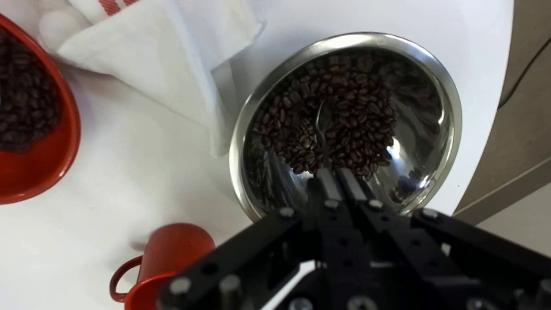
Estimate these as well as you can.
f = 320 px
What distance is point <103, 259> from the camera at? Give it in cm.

36.7

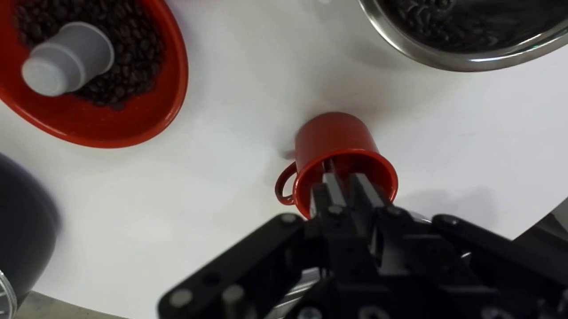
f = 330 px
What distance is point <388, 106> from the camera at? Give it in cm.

32.9

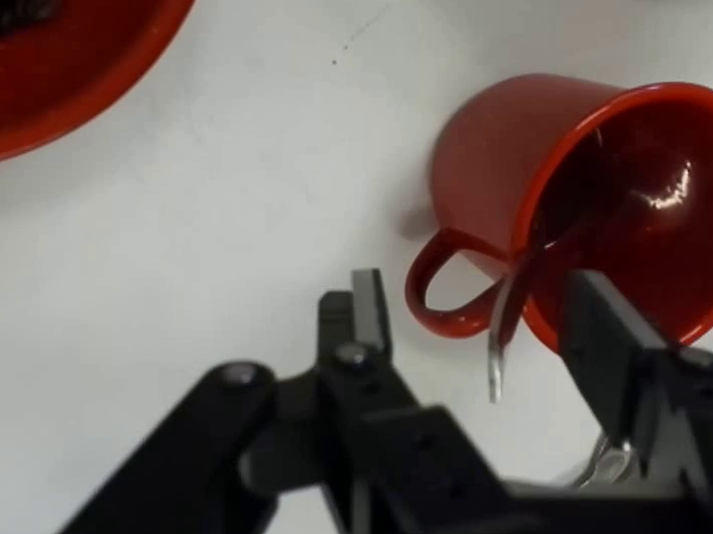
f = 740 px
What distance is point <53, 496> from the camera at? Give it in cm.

29.7

